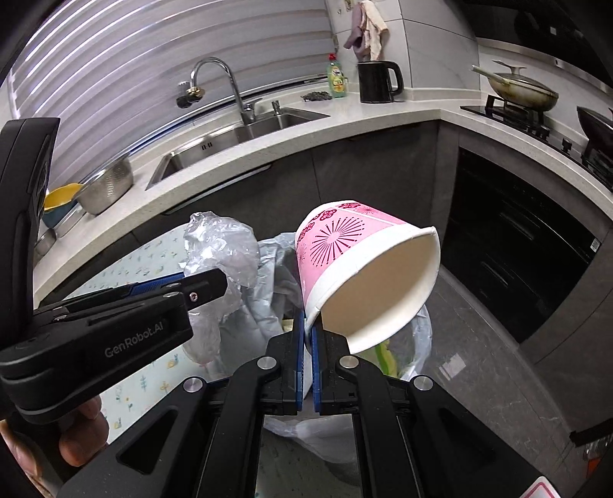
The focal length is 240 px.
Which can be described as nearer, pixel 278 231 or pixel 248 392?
pixel 248 392

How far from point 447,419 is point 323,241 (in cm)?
10.0

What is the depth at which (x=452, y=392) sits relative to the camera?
0.685 meters

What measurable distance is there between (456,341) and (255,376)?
3.431 ft

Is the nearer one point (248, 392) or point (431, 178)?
point (248, 392)

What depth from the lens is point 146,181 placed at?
59.4cm

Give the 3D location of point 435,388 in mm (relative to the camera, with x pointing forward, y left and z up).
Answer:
(61, -42, -43)

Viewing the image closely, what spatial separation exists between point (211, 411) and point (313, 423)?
0.512 ft

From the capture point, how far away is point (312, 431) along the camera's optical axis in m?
0.170

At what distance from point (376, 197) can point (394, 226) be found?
0.698 metres

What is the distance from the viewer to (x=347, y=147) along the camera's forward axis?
1.954 ft

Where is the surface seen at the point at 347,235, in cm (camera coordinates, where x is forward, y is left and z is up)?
(11.4, -1.9, 1.1)

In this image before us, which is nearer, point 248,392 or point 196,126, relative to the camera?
point 248,392

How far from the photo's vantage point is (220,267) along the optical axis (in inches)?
5.79

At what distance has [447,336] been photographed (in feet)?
2.798

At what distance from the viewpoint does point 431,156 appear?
73.8 cm

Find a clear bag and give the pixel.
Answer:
(418,345)

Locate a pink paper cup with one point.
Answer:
(360, 276)

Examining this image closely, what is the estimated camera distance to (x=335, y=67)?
0.776 m
